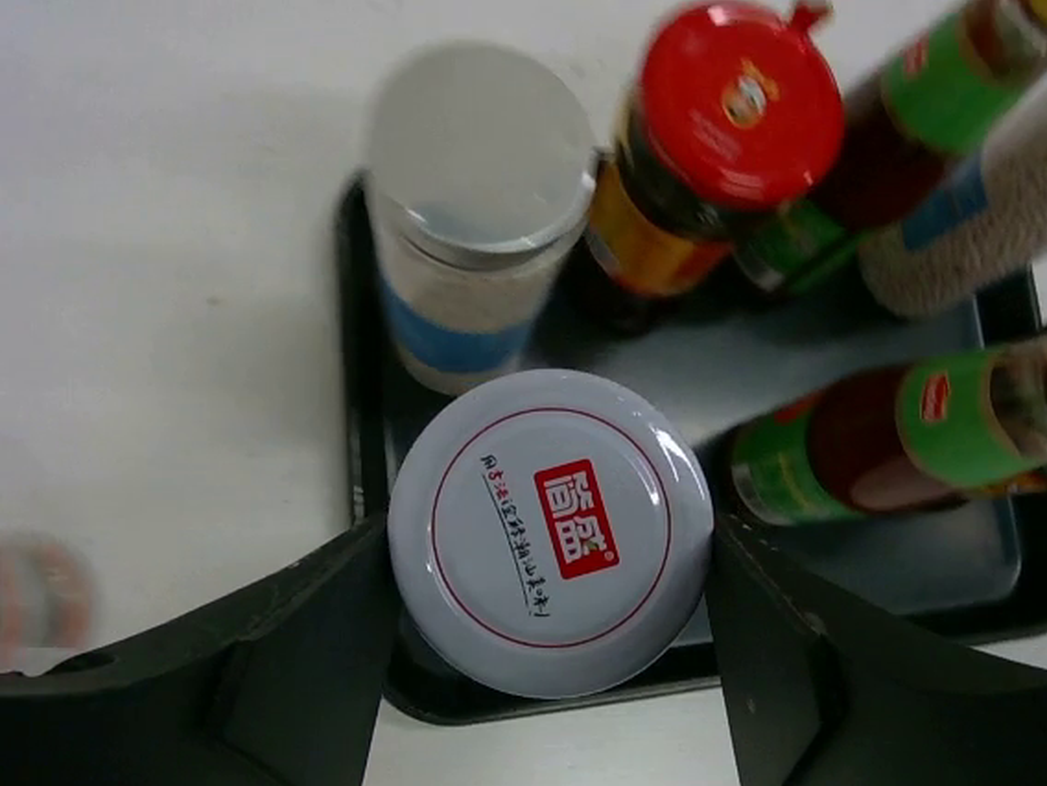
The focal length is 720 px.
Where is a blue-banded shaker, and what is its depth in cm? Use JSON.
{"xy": [480, 183], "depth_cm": 17.6}
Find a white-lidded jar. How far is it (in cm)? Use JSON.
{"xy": [550, 534], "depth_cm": 13.4}
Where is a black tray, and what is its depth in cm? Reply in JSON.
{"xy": [941, 561], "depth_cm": 35.6}
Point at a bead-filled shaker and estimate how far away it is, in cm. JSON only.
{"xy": [1033, 174], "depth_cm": 26.4}
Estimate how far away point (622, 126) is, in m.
0.23
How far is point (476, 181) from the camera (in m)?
0.18
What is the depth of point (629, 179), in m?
0.24
